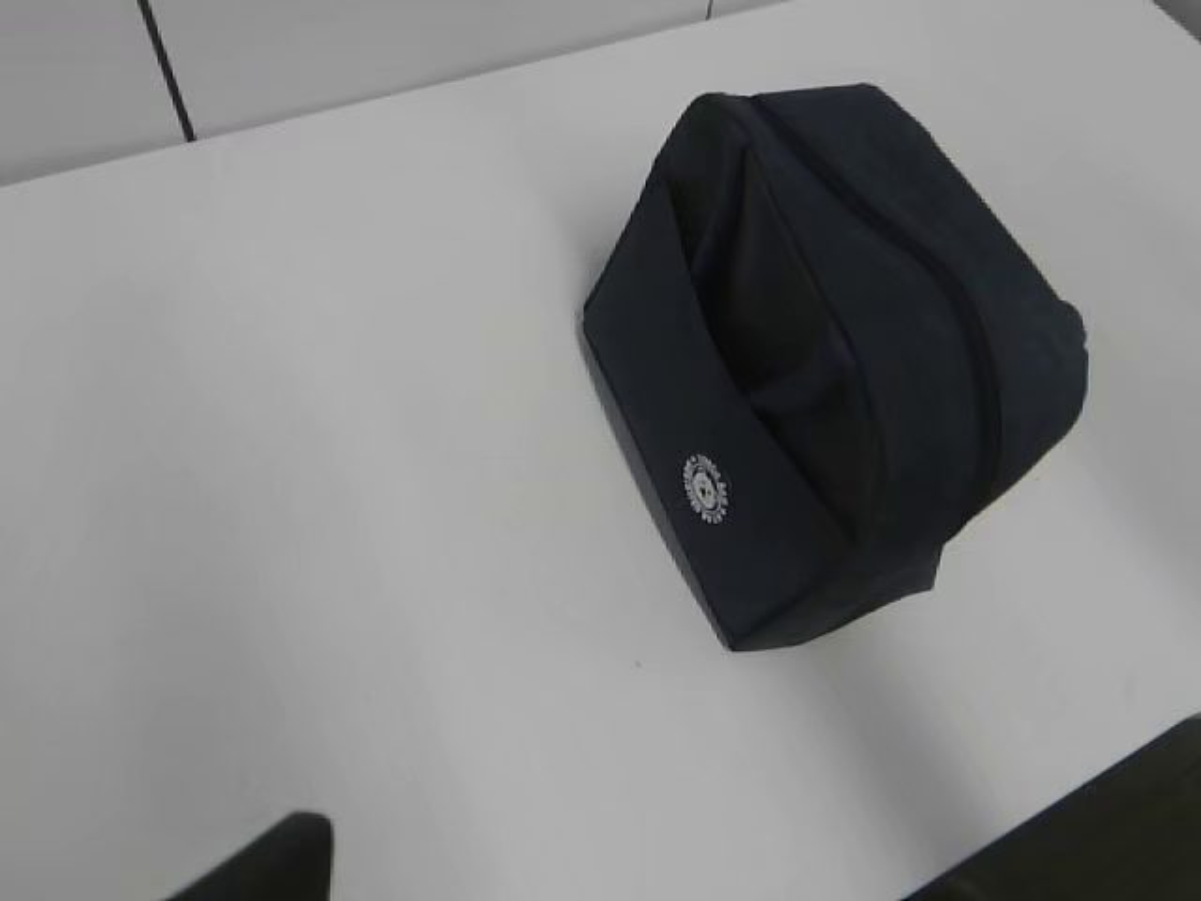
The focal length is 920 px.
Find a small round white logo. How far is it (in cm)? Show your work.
Pixel: (708, 485)
Edges: (690, 456), (721, 520)
Span in pixels = √((721 - 690)² + (520 - 456)²) = 71 px
Actual span ≈ 3.3 cm
Distance from the camera = focal length · actual span / span in pixels = 920 · 3.3 / 71 = 42.8 cm
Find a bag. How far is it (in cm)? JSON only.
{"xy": [843, 357], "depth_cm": 33.1}
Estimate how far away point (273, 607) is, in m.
0.432
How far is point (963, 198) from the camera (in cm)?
37.2
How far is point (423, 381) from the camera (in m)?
0.486
